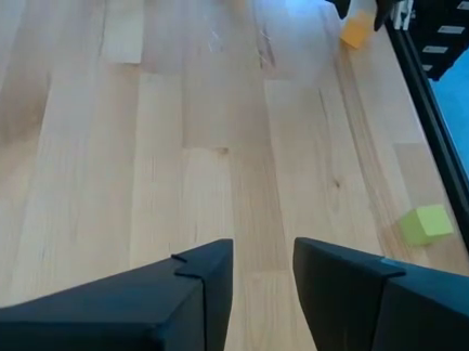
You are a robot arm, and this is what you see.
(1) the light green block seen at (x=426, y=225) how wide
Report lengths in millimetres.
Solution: 42 millimetres
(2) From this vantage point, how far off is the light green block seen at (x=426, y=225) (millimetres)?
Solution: 324 millimetres
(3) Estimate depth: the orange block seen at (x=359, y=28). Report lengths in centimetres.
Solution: 45.1 centimetres
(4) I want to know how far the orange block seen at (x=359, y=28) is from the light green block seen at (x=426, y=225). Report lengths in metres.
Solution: 0.277 metres
